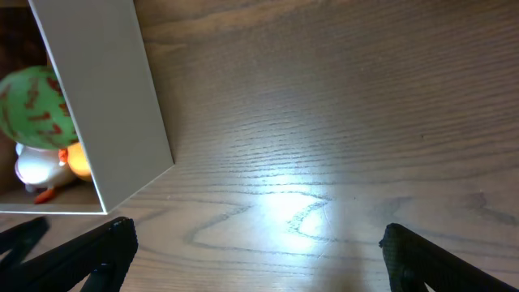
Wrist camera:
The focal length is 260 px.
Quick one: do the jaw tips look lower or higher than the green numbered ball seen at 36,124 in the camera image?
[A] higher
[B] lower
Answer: B
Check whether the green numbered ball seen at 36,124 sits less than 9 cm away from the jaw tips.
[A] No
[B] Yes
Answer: A
